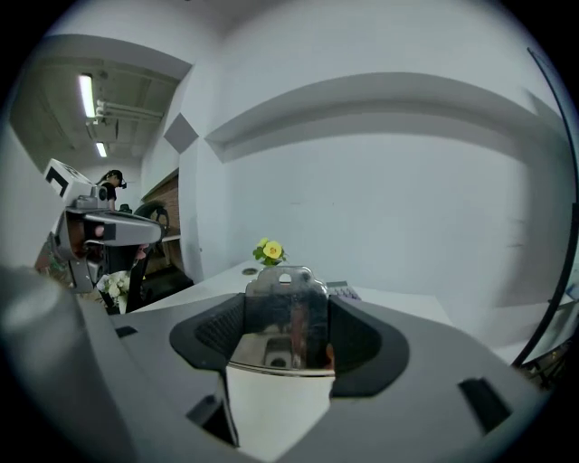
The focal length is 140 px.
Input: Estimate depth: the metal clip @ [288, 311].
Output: around 3.3 in
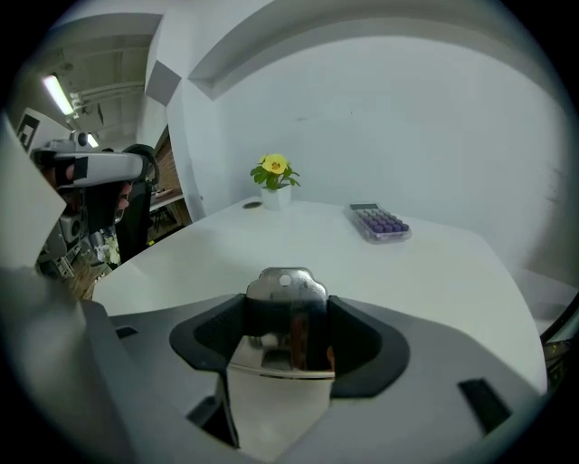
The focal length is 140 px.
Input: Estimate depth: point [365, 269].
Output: around 7.0 in
